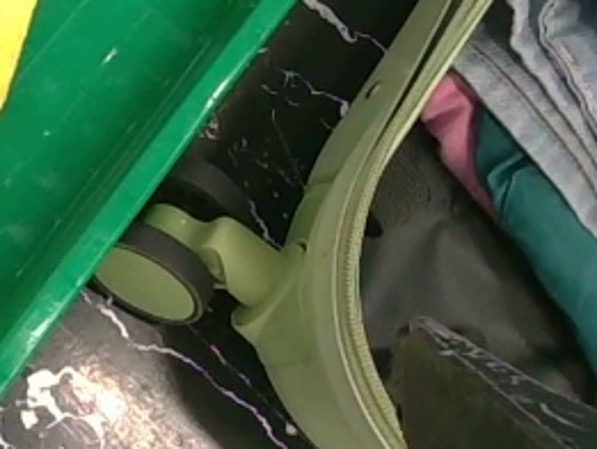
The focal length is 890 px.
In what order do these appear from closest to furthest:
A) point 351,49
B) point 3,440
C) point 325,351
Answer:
point 325,351 < point 3,440 < point 351,49

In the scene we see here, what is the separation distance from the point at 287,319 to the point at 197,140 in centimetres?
11.8

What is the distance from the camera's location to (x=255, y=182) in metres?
0.414

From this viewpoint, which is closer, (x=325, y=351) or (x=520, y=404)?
(x=520, y=404)

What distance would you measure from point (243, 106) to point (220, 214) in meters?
0.086

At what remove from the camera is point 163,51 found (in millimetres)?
403

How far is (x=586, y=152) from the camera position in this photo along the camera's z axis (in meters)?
0.382

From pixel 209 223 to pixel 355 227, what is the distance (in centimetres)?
8.2

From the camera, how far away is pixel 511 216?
0.397 meters

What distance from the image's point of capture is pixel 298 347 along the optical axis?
0.316 meters

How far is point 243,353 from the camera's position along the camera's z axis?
398mm

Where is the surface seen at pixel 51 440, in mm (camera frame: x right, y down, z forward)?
(-102, 89, 358)

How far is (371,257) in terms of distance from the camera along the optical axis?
40.0 cm

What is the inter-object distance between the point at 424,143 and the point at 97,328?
0.168m

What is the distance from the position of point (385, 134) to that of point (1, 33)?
161mm

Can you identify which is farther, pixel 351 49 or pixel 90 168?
pixel 351 49

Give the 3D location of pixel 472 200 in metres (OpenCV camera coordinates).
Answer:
(0.077, -0.011, 0.418)

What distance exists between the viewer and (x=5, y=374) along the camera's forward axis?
0.970 feet

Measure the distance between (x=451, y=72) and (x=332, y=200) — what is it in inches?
4.79

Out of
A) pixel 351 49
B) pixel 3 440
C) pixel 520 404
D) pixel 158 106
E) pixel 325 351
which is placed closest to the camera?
pixel 520 404

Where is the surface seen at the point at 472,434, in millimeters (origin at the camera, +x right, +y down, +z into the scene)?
(21, 26, 113)

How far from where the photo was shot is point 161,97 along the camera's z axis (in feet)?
1.297

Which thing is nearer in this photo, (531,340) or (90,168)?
(90,168)
